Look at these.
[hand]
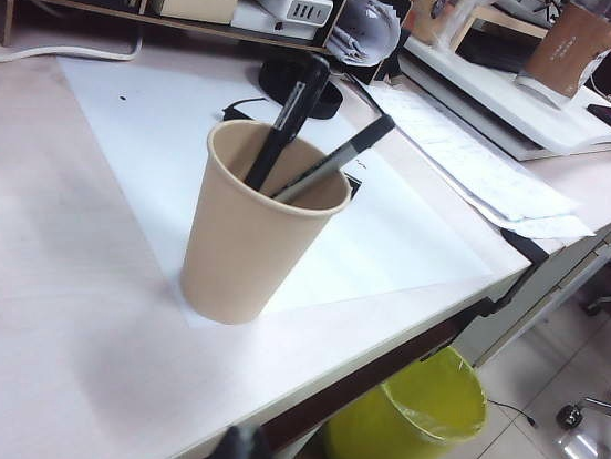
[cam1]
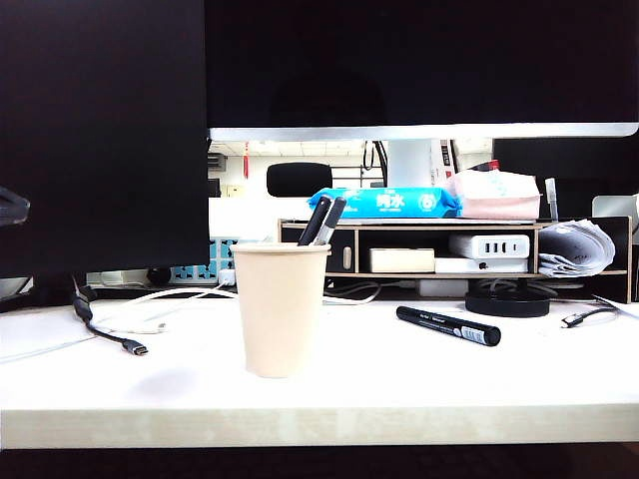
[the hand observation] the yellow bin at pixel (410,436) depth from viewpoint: 0.825 meters
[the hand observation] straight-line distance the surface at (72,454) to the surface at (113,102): 0.290 meters
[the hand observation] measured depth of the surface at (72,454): 0.198 meters
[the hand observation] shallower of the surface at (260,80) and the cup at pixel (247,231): the cup at pixel (247,231)
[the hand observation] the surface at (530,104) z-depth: 0.828 meters
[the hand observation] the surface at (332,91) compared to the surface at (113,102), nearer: the surface at (113,102)
